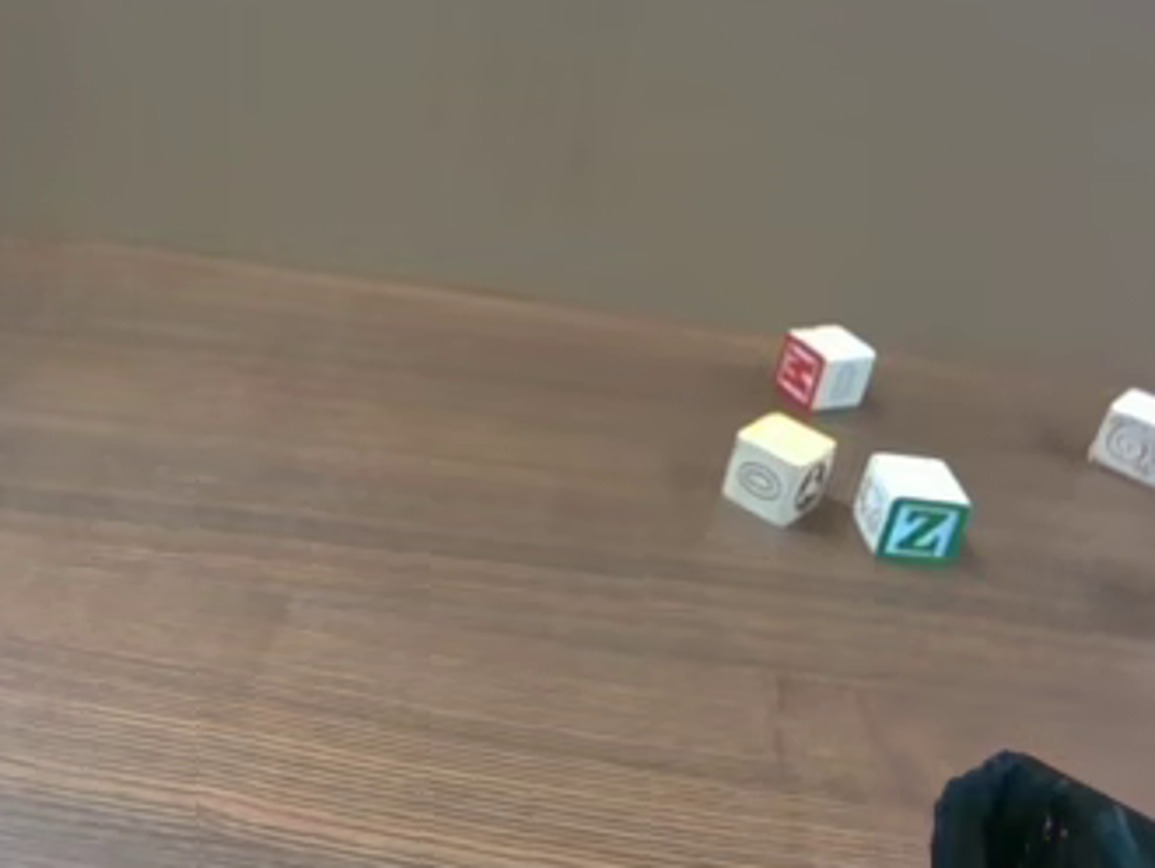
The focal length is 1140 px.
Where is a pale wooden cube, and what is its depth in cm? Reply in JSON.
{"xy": [782, 456], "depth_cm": 44.6}
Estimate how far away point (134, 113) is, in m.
0.61
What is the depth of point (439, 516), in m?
0.44
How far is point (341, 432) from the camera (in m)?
0.49
